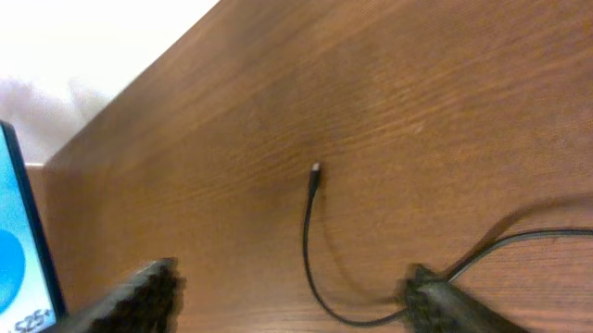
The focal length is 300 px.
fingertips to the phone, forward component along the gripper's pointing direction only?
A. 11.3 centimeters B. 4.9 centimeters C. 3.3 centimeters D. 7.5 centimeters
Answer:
B
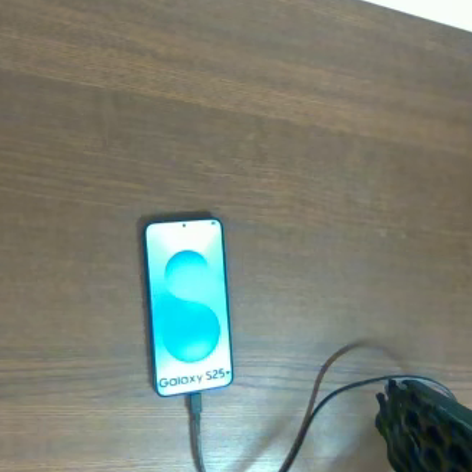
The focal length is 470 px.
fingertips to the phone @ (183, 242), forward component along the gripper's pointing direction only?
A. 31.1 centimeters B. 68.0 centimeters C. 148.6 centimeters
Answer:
A
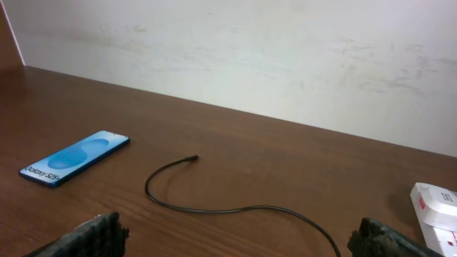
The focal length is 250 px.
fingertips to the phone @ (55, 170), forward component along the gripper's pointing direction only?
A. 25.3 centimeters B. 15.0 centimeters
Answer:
A
